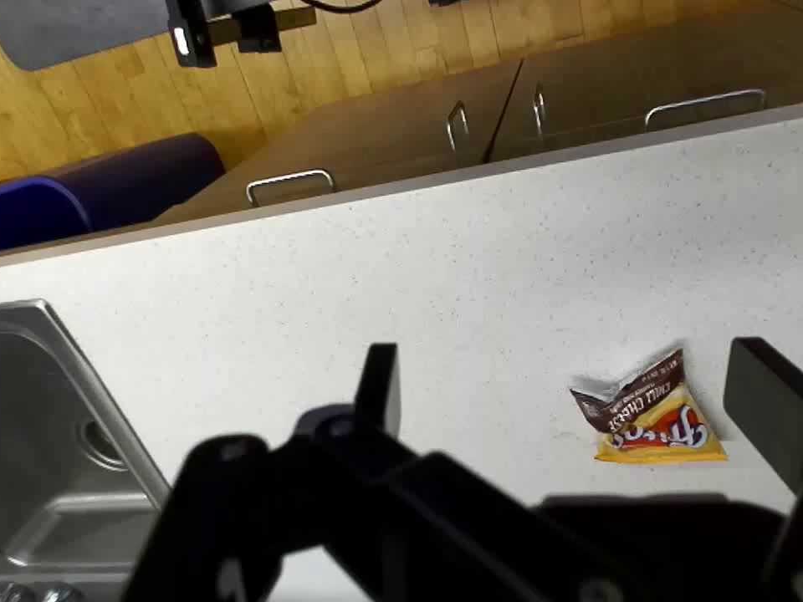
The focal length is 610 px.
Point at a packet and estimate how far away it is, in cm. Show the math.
Location: (645, 415)
Endpoints: (597, 443), (697, 405)
Span in pixels = sqrt((697 - 597)^2 + (443 - 405)^2) = 107 px
True span ≈ 10.3 cm
Depth = focal length * true span / span in pixels = 610 * 10.3 / 107 = 58.7 cm
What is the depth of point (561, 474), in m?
0.65
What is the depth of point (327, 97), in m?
1.48
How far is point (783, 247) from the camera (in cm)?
49.5
